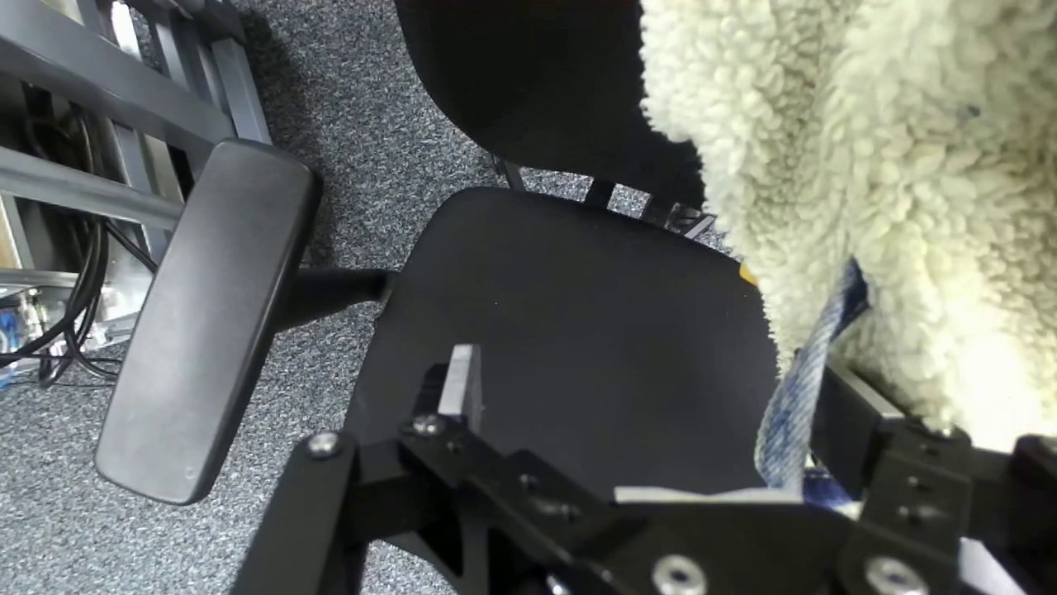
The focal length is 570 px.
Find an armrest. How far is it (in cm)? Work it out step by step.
Position in the image: (203, 333)
Edges: (144, 495), (271, 147)
Size in pixels = sqrt((271 - 144)**2 + (495 - 147)**2) = 370 px
Real size ~ 23.6 cm
Distance from the camera = focal length * real size / size in pixels = 570 * 23.6 / 370 = 36.4 cm
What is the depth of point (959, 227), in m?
0.12
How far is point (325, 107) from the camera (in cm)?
110.7
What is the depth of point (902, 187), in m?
0.12
